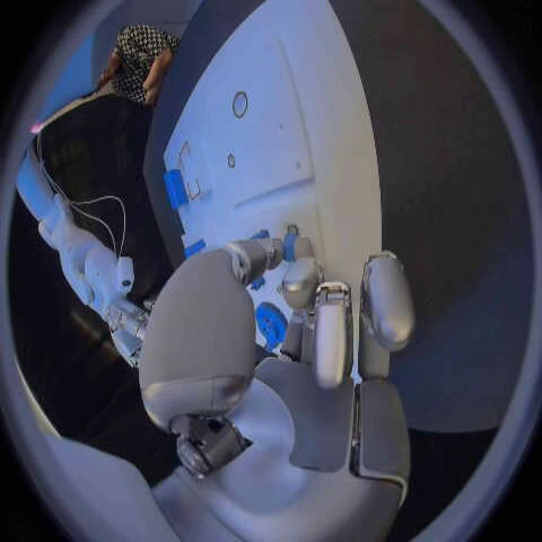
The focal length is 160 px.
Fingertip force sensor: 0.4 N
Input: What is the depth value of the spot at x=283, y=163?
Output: 0.123 m or so.
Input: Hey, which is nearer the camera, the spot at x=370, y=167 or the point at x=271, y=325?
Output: The spot at x=370, y=167, by the look of it.
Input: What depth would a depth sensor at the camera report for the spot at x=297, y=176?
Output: Somewhere near 0.122 m.
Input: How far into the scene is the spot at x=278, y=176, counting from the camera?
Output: 0.132 m or so.
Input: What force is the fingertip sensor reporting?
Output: The fingertip sensor is reporting 0.4 N.
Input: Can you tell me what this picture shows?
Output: A grey robotic hand reaches toward a white board with blue parts on it, seen through a round, fisheye-like view.
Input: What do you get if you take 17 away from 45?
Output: It's 28
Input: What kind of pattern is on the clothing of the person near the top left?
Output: Checkered
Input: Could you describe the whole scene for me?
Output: A large grey robotic hand fills the lower middle of a circular view, with its fingers near blue pieces on a white panel. A white robot arm with loose cables is on the left, and a person in patterned clothing is in the upper left. The surroundings are mostly dark.
